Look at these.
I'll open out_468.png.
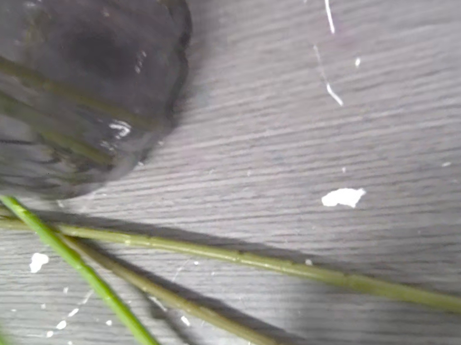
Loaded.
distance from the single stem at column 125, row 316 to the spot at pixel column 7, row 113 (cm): 7.9
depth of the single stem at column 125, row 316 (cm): 14.4
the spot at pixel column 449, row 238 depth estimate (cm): 9.8
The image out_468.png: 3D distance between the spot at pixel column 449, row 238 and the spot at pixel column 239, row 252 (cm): 6.4
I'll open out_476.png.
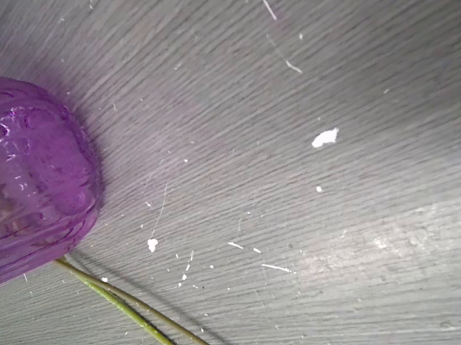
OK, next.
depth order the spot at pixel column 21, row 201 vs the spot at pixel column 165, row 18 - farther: spot at pixel column 21, row 201
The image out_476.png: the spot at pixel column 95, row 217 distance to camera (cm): 24.9
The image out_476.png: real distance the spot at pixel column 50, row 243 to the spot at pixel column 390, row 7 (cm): 21.0
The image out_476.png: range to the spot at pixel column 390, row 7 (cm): 12.8
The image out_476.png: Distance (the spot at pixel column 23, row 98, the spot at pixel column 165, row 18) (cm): 9.6
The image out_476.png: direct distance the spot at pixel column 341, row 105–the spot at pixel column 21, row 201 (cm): 17.6
